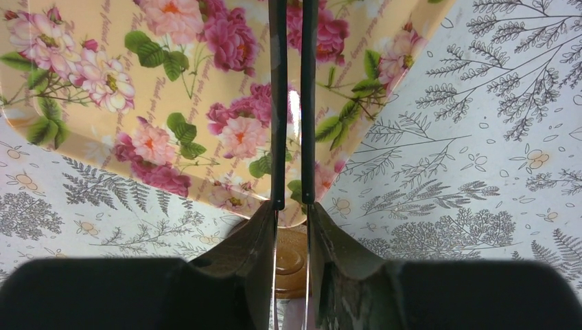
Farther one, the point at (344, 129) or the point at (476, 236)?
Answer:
The point at (476, 236).
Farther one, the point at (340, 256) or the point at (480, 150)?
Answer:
The point at (480, 150).
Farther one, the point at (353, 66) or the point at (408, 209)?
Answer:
The point at (408, 209).
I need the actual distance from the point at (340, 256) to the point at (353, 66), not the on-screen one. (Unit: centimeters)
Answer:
Approx. 13.2 cm.
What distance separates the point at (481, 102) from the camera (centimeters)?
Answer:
Approx. 19.0 cm.
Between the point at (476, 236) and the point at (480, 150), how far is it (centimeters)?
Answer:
Approx. 9.2 cm.
